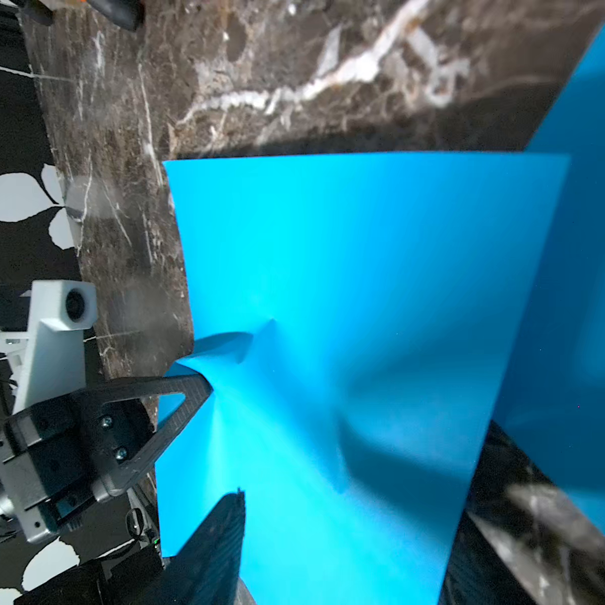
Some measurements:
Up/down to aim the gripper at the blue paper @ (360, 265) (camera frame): up
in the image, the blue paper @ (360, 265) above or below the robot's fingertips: above
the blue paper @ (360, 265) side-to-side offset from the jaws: right: 8 mm
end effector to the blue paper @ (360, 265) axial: 39 mm
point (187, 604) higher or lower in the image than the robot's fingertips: lower
